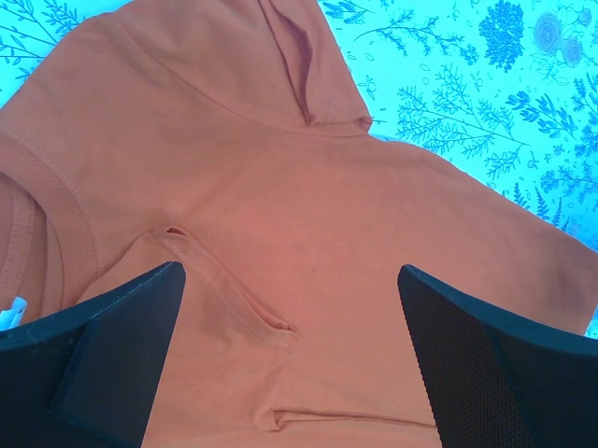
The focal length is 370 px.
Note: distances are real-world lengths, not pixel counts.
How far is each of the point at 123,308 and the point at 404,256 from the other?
0.277 meters

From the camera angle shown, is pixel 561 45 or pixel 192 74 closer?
pixel 192 74

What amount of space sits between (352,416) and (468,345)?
291mm

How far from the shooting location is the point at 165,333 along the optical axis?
0.428 feet

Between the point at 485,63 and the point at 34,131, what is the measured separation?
0.367m

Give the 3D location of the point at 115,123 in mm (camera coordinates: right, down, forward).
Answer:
(-115, -68, 236)

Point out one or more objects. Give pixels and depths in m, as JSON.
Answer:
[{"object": "sleeve", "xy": [308, 56], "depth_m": 0.270}]

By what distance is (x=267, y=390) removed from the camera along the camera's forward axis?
0.303 metres

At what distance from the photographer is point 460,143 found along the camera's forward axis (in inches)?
13.33

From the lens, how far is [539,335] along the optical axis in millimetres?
77

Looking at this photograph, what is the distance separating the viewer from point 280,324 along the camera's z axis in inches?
11.74

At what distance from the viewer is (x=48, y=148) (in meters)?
0.219

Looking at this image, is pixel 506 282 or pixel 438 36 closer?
pixel 438 36

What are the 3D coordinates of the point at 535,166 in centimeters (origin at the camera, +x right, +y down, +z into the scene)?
(25.5, -6.4, 37.8)

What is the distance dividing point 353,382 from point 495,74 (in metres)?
0.317

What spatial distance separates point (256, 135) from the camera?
0.270 metres

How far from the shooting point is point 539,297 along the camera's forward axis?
1.340ft
